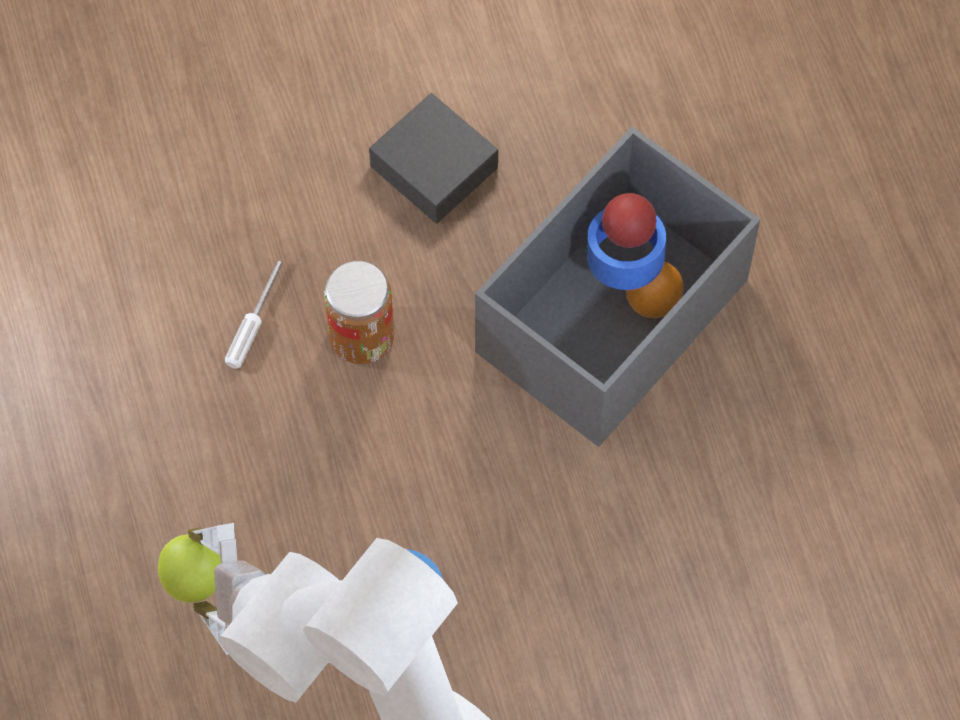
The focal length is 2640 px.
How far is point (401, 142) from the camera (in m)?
3.39
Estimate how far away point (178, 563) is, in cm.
301.3
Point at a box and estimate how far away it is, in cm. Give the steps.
Location: (433, 158)
Edges: (395, 124), (472, 191)
Apparent size = sqrt((472 - 395)**2 + (191 - 124)**2) = 102 px
True size ~ 13.2 cm
Depth = focal length * true size / apparent size = 2640 * 13.2 / 102 = 341.6 cm
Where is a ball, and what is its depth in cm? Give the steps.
Location: (629, 220)
Edges: (610, 201), (648, 239)
Apparent size = sqrt((648 - 610)**2 + (239 - 201)**2) = 54 px
True size ~ 6.6 cm
Depth = focal length * true size / apparent size = 2640 * 6.6 / 54 = 322.7 cm
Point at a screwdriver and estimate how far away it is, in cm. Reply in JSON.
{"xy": [249, 328], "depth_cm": 331.0}
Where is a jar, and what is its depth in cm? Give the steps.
Location: (359, 312)
Edges: (326, 314), (392, 310)
Apparent size = sqrt((392 - 326)**2 + (314 - 310)**2) = 66 px
True size ~ 8.0 cm
Depth = focal length * true size / apparent size = 2640 * 8.0 / 66 = 320.0 cm
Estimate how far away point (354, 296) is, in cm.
319.8
